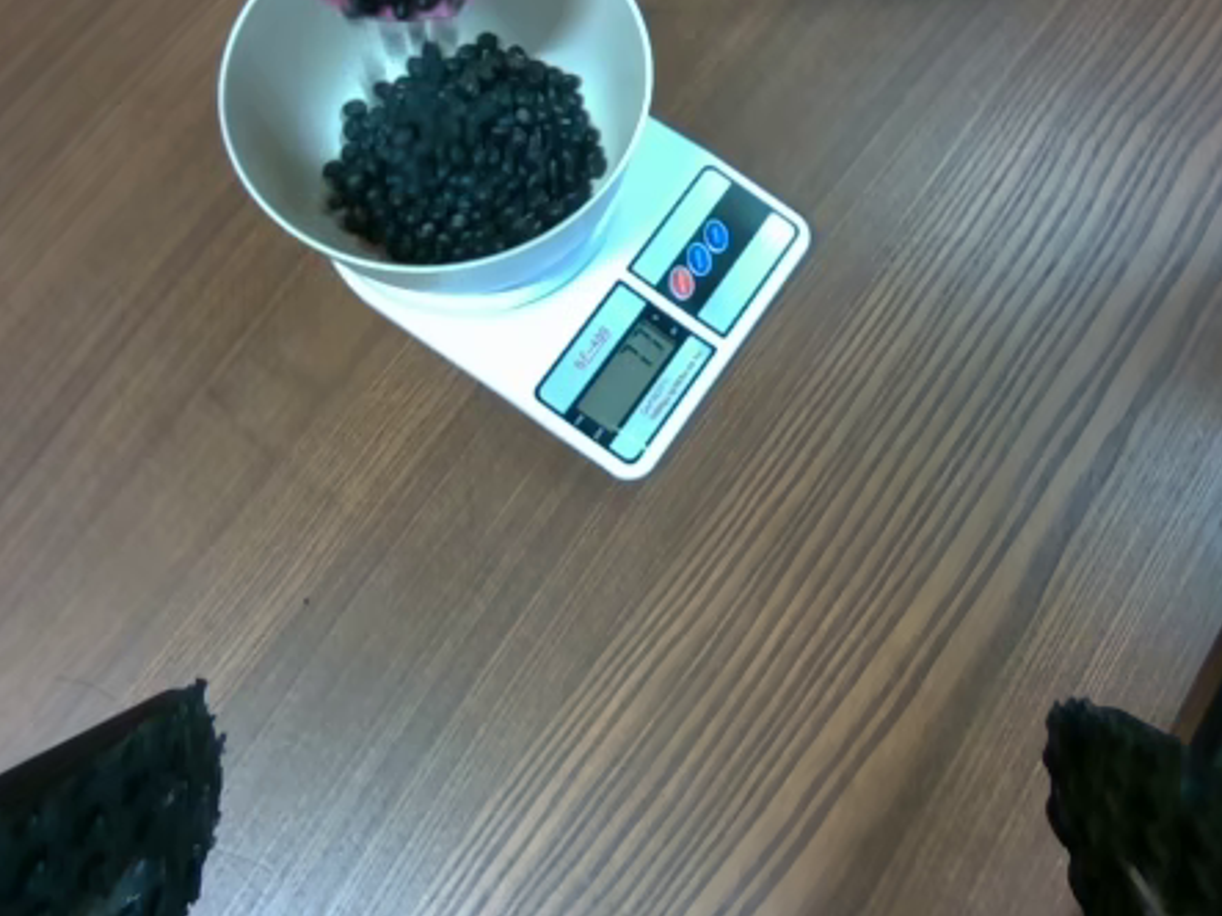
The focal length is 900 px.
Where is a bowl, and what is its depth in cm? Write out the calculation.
Position in the image: (310, 56)
Opposite edges: (229, 156), (648, 87)
Size in pixels = √((648 - 229)² + (156 - 87)²) = 425 px
True size ≈ 16.3 cm
Distance from the camera = focal length · true size / size in pixels = 900 · 16.3 / 425 = 34.5 cm
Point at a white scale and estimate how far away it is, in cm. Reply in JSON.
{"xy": [605, 354], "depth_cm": 40.2}
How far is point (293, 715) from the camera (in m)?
0.383
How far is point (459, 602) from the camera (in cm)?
39.6
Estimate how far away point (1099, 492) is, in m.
0.413
